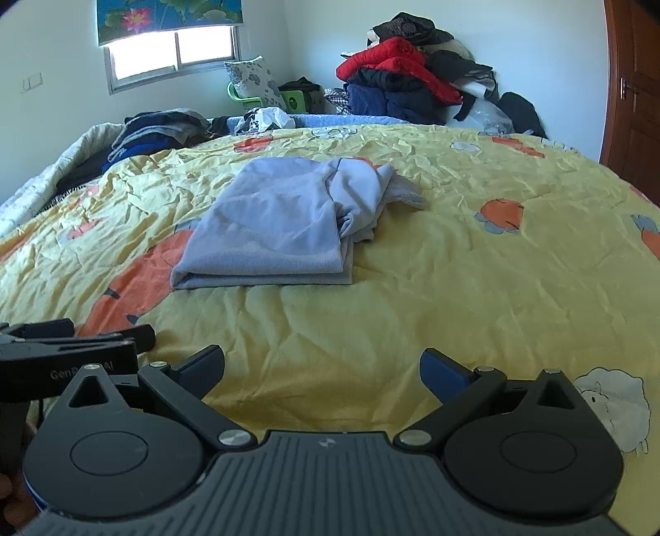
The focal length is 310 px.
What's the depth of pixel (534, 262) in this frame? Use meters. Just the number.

0.222

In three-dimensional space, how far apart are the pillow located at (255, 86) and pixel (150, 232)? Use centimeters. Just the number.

208.7

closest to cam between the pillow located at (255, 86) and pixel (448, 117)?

pixel (448, 117)

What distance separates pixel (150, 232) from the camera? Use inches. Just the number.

12.8

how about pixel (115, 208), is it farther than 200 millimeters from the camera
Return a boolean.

True

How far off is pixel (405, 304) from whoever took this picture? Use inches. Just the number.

7.8

